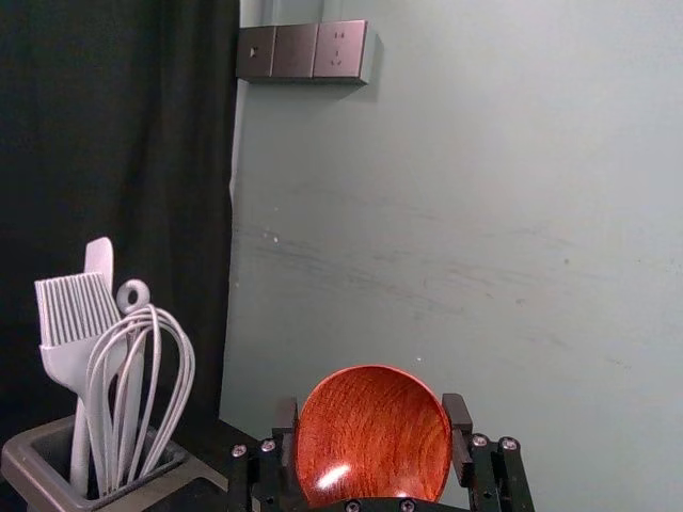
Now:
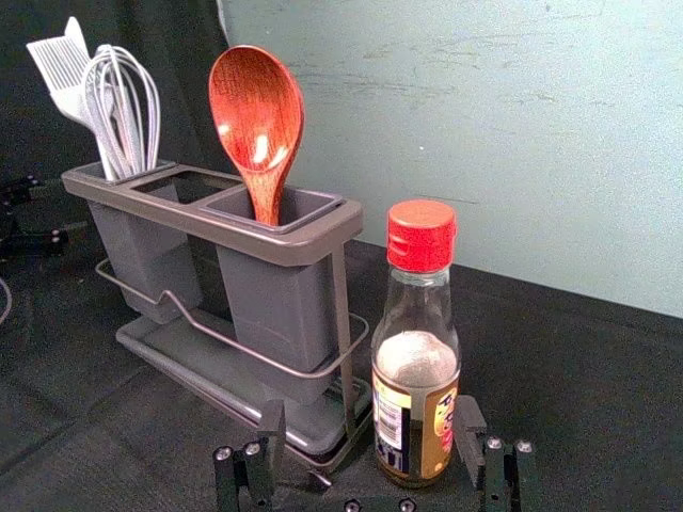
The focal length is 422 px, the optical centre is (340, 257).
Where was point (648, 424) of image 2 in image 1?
out of view
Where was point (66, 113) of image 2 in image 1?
[53, 376]
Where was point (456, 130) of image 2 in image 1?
[460, 351]
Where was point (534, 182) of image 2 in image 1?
[539, 425]
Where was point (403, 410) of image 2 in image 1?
out of view
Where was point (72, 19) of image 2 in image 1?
[102, 241]
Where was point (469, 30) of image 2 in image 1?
[486, 260]
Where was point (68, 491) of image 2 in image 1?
out of view
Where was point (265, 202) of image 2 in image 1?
out of view
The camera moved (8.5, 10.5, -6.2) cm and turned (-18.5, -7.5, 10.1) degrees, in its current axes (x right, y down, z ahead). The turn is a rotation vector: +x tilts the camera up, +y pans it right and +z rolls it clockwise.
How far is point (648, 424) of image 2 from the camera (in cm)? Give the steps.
Match in image 1: out of view, so can't triangulate
Estimated depth ~ 28.3 cm
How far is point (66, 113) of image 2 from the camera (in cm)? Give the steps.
Match in image 1: (53, 376)
Lens distortion: small
Without the rotation = (53, 376) rotated by (18.5, 7.5, -10.1) degrees = (150, 272)
Parallax in y = 272 - 113 = 159 px
Pixels from centre = 272 - 257 = 15 px
Depth = (focal length * move down - pixels from centre * move ahead) / parallax = (422 * 10.5 - 15 * (-6.2)) / 159 = (4431 - (-93)) / 159 = 4524 / 159 = 28.5 cm
